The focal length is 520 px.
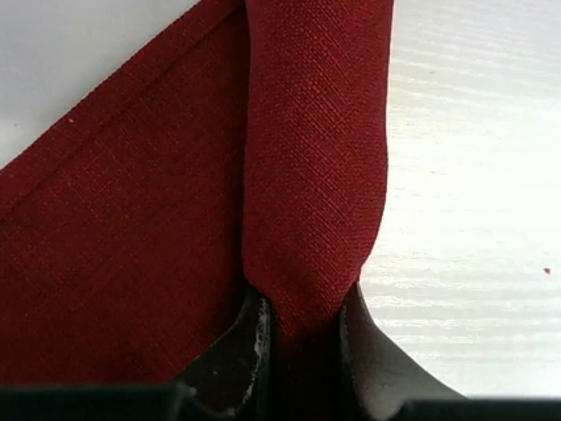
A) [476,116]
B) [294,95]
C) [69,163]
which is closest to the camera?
[294,95]

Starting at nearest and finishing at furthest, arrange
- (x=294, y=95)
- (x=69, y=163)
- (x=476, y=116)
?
(x=294, y=95)
(x=69, y=163)
(x=476, y=116)

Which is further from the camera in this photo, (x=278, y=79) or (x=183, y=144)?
(x=183, y=144)

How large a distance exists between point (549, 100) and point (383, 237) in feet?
0.26

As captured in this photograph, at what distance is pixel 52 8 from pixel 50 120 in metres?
0.03

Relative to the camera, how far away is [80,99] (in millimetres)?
155

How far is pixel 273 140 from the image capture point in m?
0.13

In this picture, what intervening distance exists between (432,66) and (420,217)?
0.168ft

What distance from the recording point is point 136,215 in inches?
5.97

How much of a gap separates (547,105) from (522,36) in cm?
2.6

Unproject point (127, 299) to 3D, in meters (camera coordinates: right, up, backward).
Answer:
(-0.043, -0.025, -0.149)

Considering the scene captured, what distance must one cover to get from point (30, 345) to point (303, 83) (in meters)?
0.10

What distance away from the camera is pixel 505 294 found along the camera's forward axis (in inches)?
6.58

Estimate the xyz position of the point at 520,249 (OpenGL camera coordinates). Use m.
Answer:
(0.082, -0.013, -0.169)

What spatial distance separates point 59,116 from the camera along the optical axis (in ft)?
0.51

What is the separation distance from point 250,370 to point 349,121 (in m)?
0.07

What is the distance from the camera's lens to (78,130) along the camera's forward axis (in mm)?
152

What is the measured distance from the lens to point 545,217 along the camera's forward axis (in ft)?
0.56

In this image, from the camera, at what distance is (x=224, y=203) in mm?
155

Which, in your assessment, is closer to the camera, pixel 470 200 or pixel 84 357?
pixel 84 357

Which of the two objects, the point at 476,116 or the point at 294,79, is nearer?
the point at 294,79

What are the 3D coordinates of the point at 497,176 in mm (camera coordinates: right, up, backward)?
(73, 11, -171)

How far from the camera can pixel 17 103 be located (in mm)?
152
